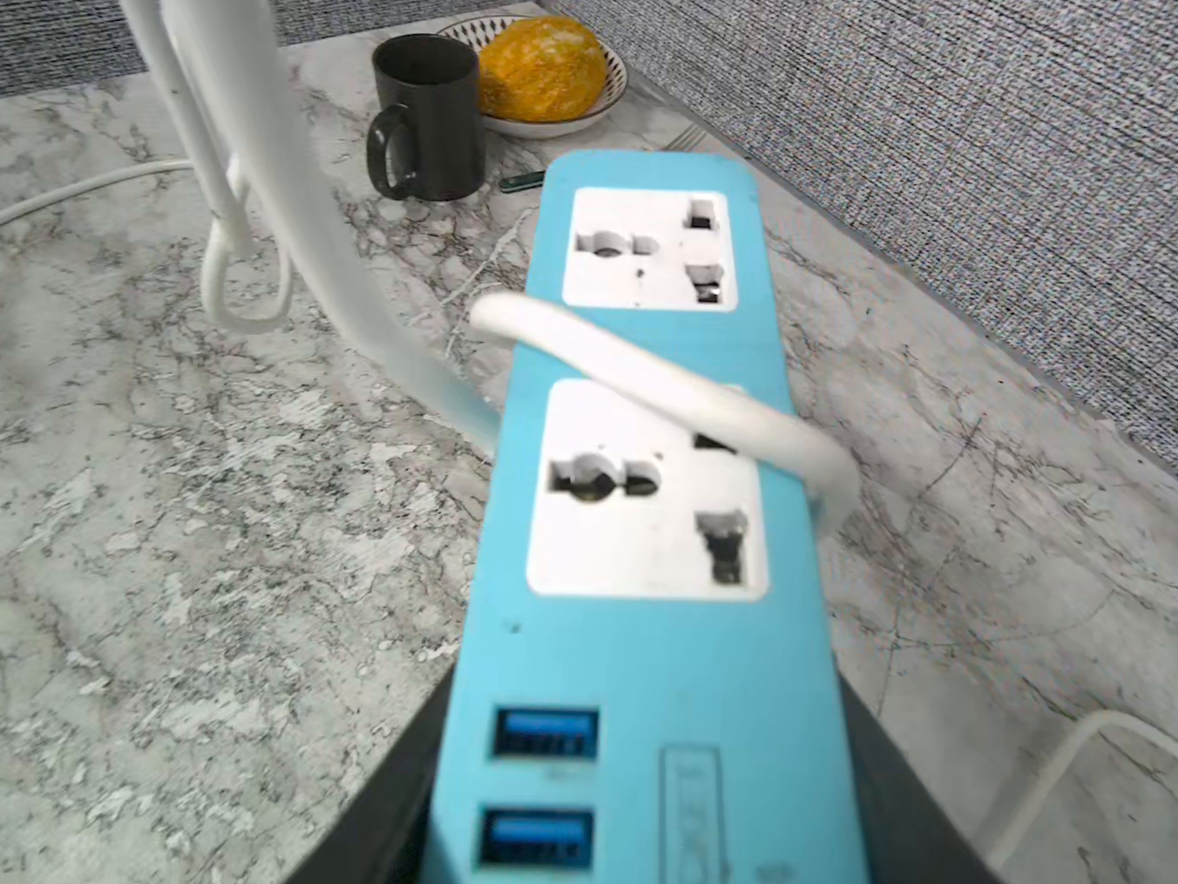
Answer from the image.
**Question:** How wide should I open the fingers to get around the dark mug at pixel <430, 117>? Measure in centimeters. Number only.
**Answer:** 8.1

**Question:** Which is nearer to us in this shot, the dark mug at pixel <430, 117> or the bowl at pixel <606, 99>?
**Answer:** dark mug

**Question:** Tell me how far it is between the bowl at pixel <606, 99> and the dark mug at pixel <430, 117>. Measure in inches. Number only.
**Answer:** 8.1

